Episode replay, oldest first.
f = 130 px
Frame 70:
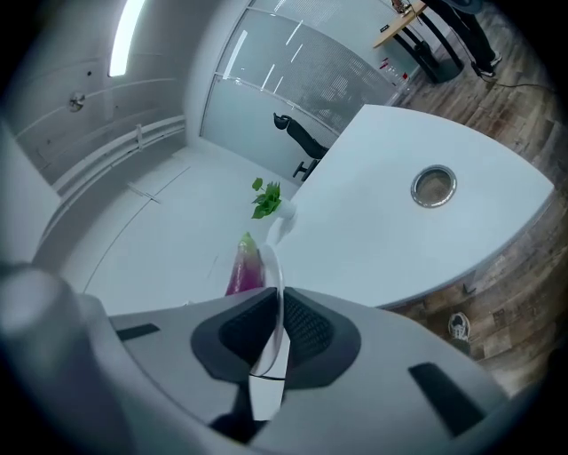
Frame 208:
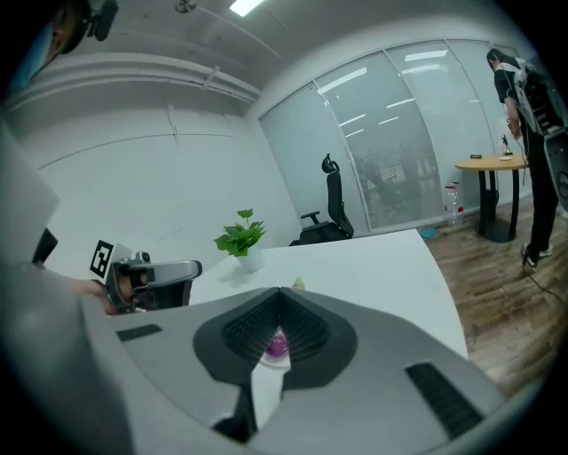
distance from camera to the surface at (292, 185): 2.20 meters.
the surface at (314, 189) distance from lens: 2.03 meters.
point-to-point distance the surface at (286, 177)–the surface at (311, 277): 2.09 meters.
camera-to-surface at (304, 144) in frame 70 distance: 1.41 meters.
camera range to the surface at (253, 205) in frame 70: 1.89 meters.
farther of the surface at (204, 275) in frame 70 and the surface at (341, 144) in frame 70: The surface at (204, 275) in frame 70.
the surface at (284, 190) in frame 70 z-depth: 2.27 meters.
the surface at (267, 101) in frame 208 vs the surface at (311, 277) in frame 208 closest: The surface at (311, 277) in frame 208.
